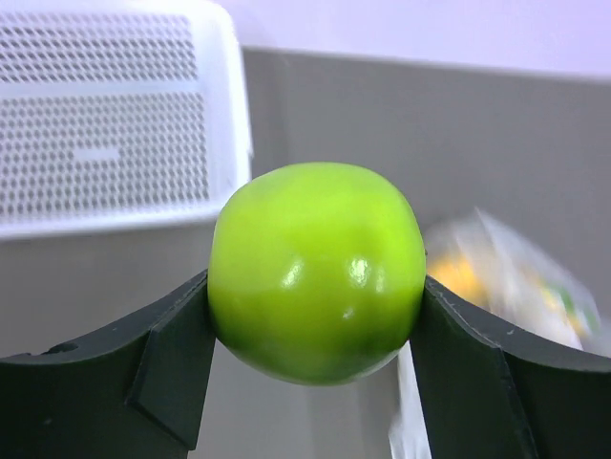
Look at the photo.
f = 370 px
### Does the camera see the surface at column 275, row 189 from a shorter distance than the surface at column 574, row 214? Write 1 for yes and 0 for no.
1

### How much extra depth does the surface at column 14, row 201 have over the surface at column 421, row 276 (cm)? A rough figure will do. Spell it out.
twenty-nine centimetres

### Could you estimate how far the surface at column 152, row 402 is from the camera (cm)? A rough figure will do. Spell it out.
eight centimetres

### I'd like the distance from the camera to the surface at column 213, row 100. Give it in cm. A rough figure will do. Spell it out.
forty-four centimetres

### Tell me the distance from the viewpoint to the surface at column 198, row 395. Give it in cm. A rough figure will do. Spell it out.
twelve centimetres

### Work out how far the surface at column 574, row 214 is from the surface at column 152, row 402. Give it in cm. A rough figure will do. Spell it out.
fifty-nine centimetres

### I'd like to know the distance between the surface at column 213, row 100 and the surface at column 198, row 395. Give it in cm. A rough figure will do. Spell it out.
thirty-nine centimetres

